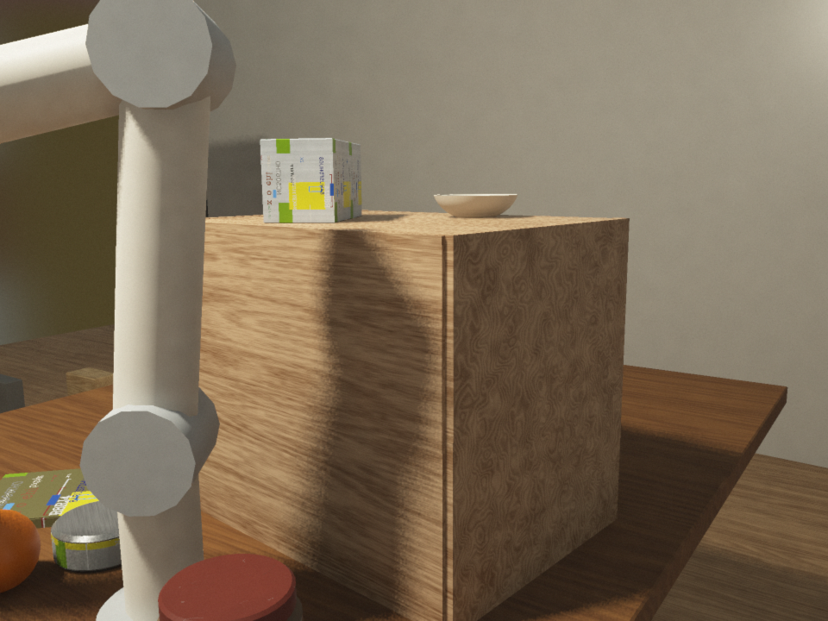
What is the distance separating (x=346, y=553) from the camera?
62.7 centimetres

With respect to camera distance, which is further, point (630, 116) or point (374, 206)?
point (374, 206)

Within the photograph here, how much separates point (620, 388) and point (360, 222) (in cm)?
30.0

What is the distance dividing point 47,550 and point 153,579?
24.9 centimetres

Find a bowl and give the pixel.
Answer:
(475, 204)

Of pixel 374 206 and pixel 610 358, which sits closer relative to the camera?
pixel 610 358

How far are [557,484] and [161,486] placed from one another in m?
0.337

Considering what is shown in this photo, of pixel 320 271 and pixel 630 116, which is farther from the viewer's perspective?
pixel 630 116

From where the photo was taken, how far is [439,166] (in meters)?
3.509

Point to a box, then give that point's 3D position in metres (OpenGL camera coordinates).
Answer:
(310, 180), at (-0.092, 0.116, -0.664)

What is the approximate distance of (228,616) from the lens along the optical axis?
0.388m

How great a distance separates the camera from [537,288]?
0.595 meters

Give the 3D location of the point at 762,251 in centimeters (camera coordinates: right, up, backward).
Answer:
(125.7, 21.3, -267.8)

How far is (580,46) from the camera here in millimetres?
2993

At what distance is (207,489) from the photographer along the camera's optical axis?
765 mm

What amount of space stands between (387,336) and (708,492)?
46.3cm

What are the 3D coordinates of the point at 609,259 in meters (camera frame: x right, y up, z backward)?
(0.179, 0.047, -0.680)

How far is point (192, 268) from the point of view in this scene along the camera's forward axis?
1.622 feet

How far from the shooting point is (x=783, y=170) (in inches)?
102.30
